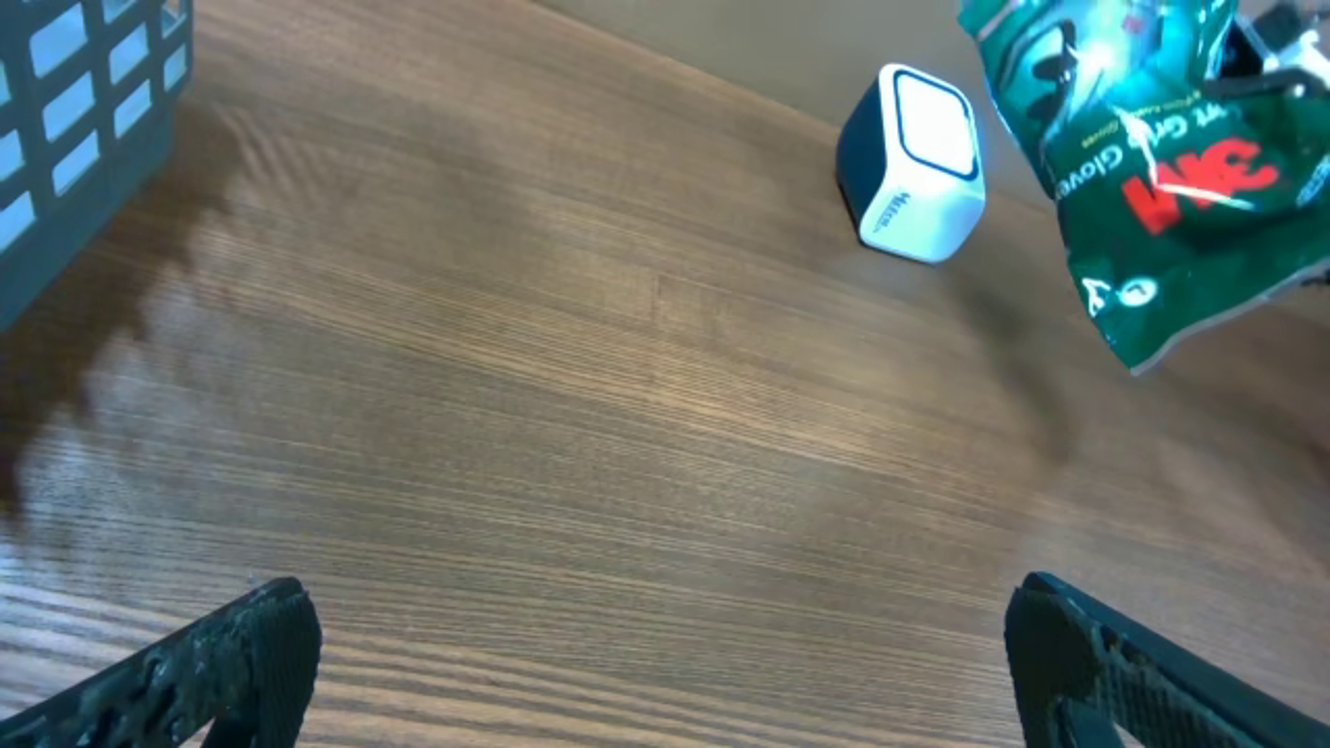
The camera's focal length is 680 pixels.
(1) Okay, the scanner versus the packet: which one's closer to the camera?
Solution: The packet.
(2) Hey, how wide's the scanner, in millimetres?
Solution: 102mm.
